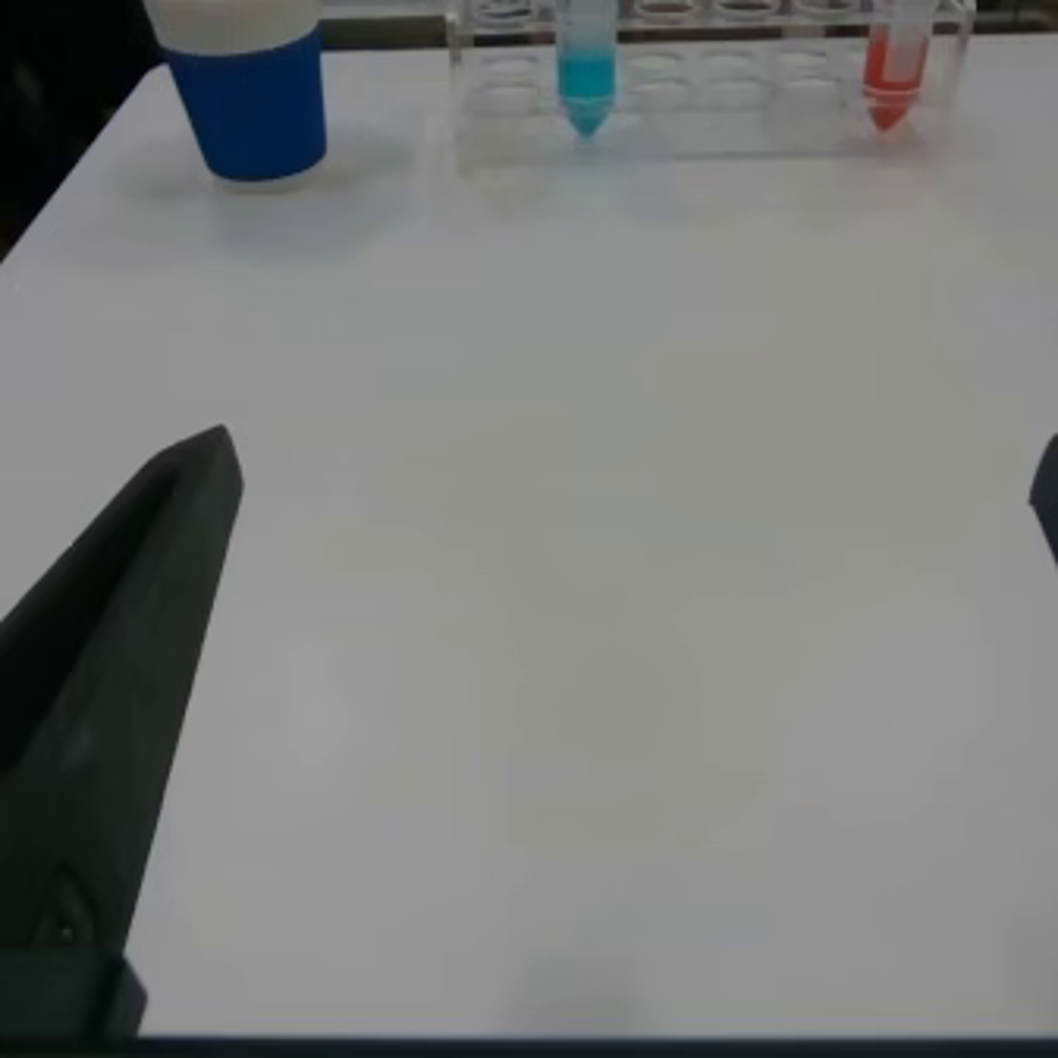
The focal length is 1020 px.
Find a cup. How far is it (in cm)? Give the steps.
Pixel: (230, 1)
Edge pixels: (170, 71), (317, 61)
Size in pixels = √((317 − 170)² + (71 − 61)²) = 147 px
Real size ≈ 6.4 cm
Depth = focal length × real size / size in pixels = 1020 × 6.4 / 147 = 44.4 cm
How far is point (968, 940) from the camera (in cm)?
22.1
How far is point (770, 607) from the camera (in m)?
0.291
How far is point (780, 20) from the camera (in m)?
0.487
